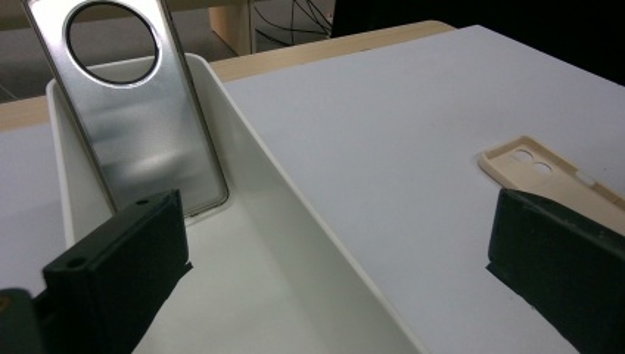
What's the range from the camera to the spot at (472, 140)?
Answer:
350 mm
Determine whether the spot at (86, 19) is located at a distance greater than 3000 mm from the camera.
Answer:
no
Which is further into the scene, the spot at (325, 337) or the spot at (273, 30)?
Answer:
the spot at (273, 30)
